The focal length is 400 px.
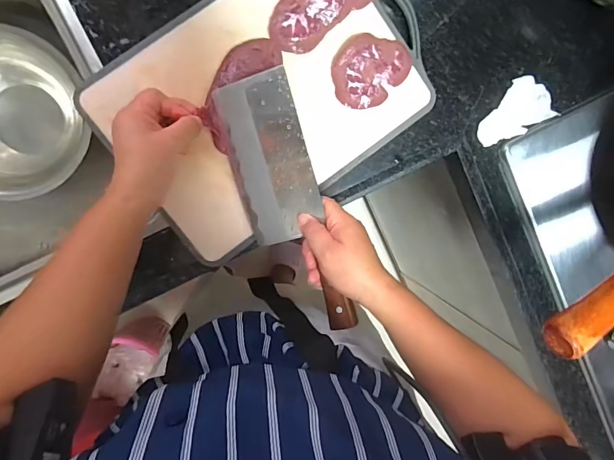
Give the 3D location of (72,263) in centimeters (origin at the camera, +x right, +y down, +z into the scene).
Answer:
(-18.3, 2.6, 32.4)

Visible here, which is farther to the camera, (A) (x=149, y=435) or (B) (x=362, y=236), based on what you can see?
(B) (x=362, y=236)

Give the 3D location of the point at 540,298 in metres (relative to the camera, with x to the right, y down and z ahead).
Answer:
(0.317, 0.093, 0.531)

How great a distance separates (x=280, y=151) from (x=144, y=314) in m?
0.947

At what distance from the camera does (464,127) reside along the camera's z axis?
1.615 feet

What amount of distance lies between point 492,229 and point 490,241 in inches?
0.76

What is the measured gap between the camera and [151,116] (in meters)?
0.378

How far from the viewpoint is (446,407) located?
0.363 meters

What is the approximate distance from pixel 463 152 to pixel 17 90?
2.217 feet

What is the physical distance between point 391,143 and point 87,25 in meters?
0.361

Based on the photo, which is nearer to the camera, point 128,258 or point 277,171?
point 128,258

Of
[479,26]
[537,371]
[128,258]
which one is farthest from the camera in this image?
[537,371]

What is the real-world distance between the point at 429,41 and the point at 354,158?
17.6 centimetres

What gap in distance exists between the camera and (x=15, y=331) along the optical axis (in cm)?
29.8

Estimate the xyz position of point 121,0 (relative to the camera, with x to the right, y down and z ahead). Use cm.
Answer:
(-20.0, -24.8, 43.6)

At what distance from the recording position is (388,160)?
48.7 cm

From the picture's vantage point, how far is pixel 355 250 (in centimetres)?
38.0

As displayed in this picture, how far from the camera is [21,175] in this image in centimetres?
59.4

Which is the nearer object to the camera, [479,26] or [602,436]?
[479,26]

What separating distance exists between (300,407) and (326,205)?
207 millimetres

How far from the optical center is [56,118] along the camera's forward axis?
2.081 feet

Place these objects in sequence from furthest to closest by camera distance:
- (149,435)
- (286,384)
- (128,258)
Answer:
(128,258)
(286,384)
(149,435)

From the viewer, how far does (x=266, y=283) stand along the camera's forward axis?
20.67 inches
